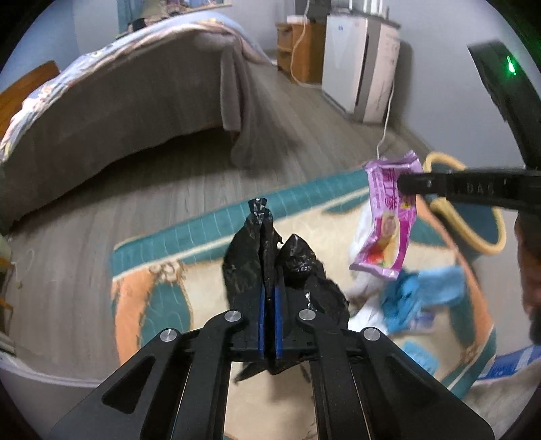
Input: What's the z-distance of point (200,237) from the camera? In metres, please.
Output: It's about 0.260 m away.
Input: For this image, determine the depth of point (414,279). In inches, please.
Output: Around 7.2 in.
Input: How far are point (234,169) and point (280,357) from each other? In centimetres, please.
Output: Straight line: 69.2 cm.
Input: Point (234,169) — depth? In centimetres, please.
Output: Somewhere near 69.9 cm.
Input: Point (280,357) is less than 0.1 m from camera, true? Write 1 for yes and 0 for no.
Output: 1
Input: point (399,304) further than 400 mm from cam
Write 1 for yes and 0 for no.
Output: 0
